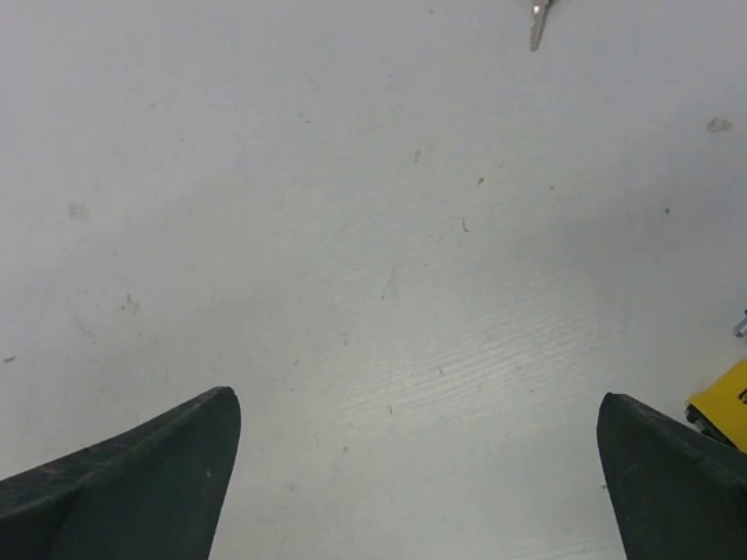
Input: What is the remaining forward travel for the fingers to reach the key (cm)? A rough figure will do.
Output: 28
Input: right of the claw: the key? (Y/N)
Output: Y
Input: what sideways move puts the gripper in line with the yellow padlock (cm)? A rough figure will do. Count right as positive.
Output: 15
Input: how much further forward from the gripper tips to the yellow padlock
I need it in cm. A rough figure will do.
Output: 6
